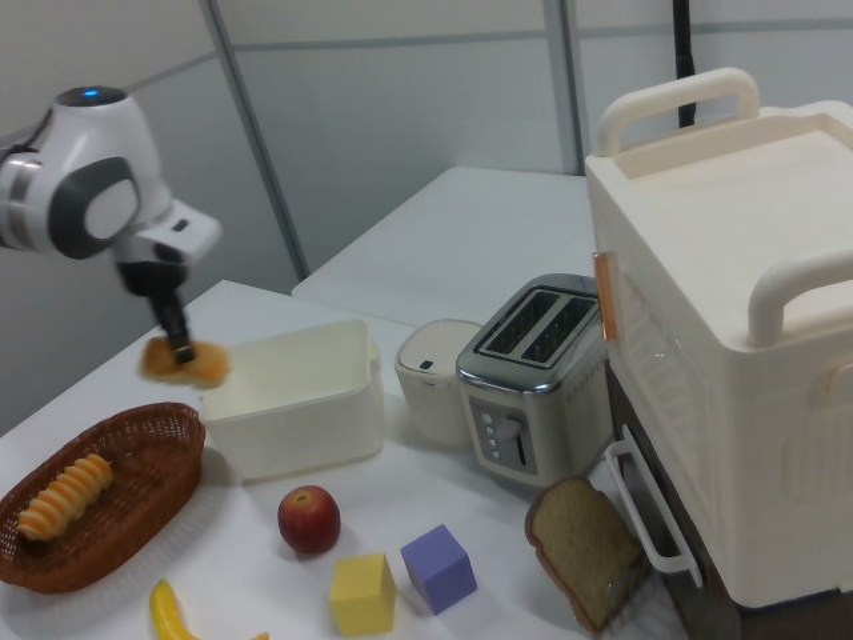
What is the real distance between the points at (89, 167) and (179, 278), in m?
0.197
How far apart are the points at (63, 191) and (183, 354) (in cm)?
31.6
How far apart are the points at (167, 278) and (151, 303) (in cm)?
5.3
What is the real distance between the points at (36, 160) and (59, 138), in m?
0.030
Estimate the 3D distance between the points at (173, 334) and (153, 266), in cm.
8.4
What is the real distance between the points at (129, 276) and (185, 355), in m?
0.147
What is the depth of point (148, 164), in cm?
83.9
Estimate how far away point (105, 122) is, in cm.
78.5
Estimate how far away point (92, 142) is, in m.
0.777
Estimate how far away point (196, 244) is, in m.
0.872
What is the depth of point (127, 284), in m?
0.923
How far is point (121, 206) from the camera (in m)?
0.794
